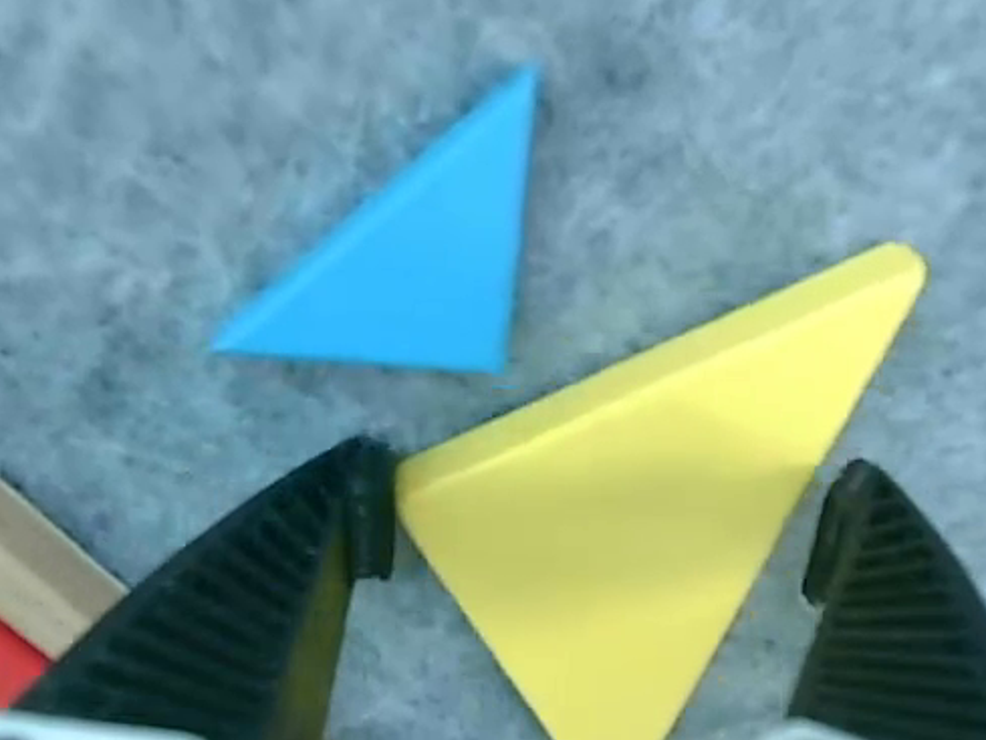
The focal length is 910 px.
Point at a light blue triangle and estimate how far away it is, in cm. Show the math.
Position in the image: (408, 259)
Edges: (365, 198), (504, 358)
Span in the image = √((504 - 365)² + (358 - 198)²) = 212 px
Actual span ≈ 2.4 cm
Distance from the camera = focal length · actual span / span in the image = 910 · 2.4 / 212 = 10.3 cm
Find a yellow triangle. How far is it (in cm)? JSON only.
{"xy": [670, 430], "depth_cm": 10.8}
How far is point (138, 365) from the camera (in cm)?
11.4
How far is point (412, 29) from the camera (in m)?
0.10
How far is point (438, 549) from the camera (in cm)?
11.5
